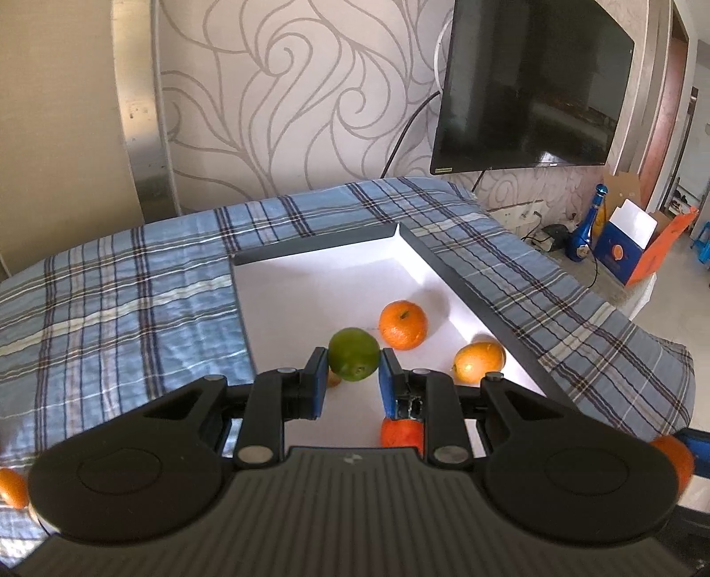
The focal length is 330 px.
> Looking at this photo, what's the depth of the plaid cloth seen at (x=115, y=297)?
273 millimeters.
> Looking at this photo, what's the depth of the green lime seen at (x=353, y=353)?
144 millimeters.
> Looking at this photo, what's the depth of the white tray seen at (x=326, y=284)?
305 millimeters.
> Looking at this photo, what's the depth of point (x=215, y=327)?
261 millimeters.
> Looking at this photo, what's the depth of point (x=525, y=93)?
560 millimeters.
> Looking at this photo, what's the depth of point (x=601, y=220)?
1042 millimeters.
